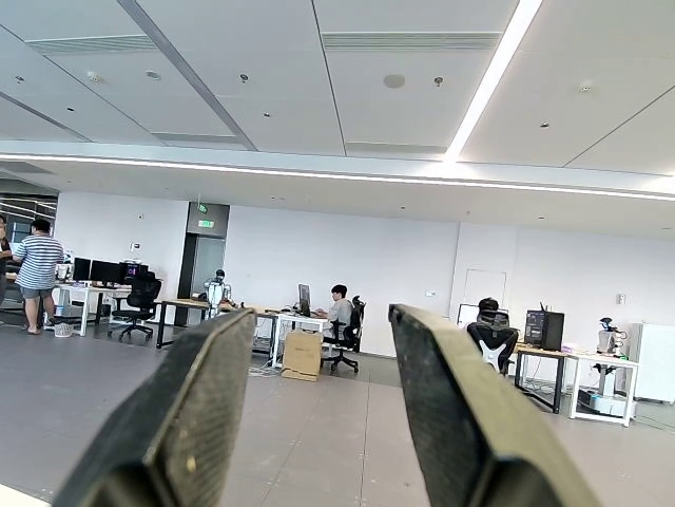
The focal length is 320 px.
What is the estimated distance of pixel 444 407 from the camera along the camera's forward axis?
0.062m

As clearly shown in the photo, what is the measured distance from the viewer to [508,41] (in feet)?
5.697

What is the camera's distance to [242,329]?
0.279 feet

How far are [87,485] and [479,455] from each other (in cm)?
6.5

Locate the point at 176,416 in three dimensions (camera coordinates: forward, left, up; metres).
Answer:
(0.061, 0.029, -0.026)

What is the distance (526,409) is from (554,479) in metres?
0.013

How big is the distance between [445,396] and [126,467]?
2.30 inches

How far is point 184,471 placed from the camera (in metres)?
0.063

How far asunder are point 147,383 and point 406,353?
0.195ft

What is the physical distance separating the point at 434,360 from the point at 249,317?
2.00 inches

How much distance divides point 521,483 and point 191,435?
0.197 feet

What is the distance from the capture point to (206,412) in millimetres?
68

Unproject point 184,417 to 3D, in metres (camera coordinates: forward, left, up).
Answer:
(0.063, 0.029, -0.026)

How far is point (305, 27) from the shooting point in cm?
176.6

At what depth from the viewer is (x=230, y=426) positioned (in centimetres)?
7.8

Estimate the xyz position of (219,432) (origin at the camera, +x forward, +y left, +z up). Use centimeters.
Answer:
(7.3, 2.5, -3.4)

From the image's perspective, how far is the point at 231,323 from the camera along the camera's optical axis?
0.081 m

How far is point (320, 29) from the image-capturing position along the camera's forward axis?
1.766 meters
